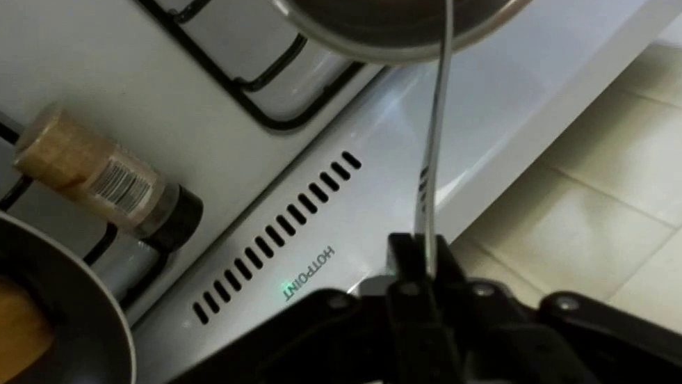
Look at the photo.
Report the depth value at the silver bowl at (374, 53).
25.3 centimetres, roughly.
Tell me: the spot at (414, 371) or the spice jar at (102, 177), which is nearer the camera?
The spot at (414, 371) is closest.
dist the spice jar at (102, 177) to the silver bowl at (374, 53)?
About 16.0 centimetres, straight-line.
